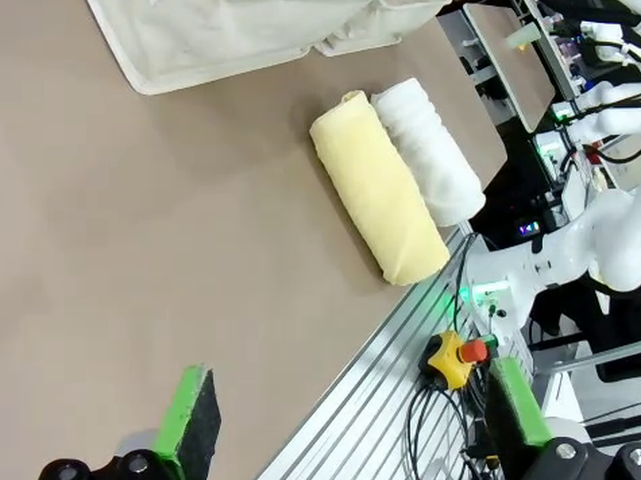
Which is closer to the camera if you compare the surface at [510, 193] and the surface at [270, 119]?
The surface at [270, 119]

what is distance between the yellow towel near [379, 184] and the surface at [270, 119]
0.135 m

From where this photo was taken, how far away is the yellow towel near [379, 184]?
0.514 m

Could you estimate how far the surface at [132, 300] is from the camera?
0.336 m

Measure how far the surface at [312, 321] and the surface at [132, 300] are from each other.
0.183 m

